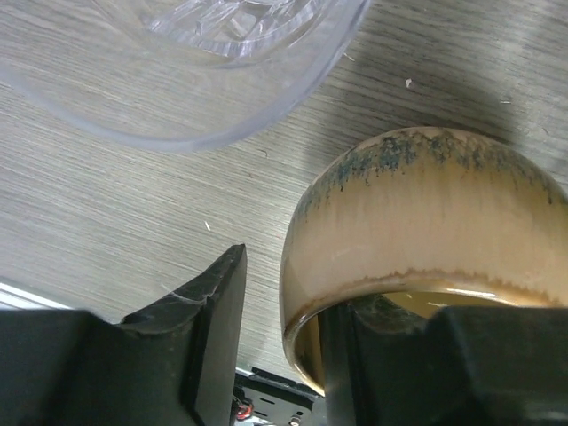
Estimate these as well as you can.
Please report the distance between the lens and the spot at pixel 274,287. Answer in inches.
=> About 9.5 inches.
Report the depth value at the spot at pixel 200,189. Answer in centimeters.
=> About 19.8 centimeters.
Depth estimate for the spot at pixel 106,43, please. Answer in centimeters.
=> About 15.5 centimeters.
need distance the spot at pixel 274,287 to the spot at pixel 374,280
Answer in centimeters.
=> About 16.4 centimeters.
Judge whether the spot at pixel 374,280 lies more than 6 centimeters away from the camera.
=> Yes.
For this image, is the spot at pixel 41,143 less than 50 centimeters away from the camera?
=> Yes.
